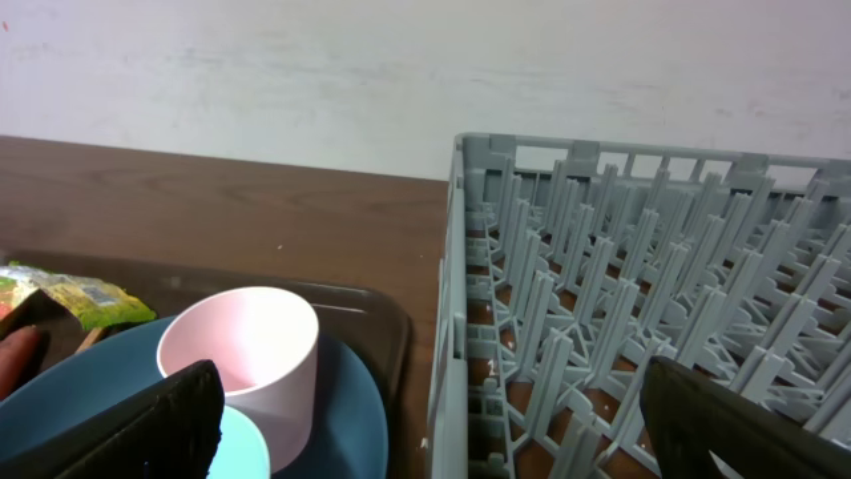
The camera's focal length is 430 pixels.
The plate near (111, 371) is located 9.6 inches from the end effector's fingertips.
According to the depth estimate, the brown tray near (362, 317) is 14.1 inches from the camera.
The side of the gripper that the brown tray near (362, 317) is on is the left.
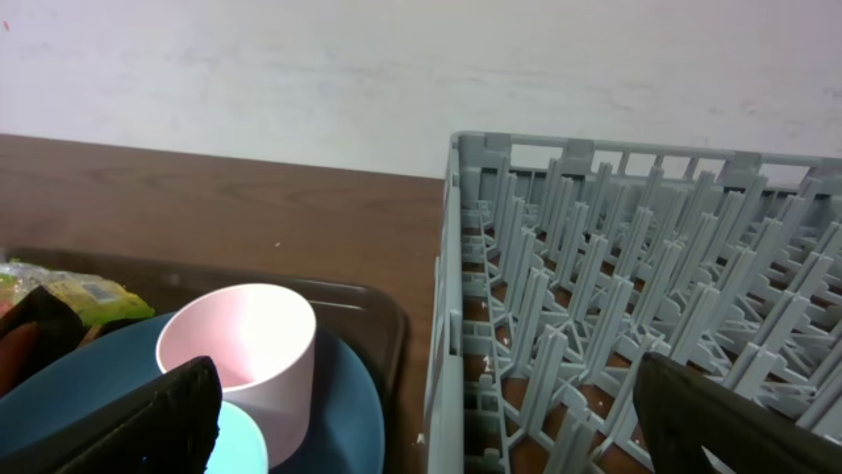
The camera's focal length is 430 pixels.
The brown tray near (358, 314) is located 10.6 inches from the end effector's fingertips.
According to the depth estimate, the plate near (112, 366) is 9.9 inches from the camera.
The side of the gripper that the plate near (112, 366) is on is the left.
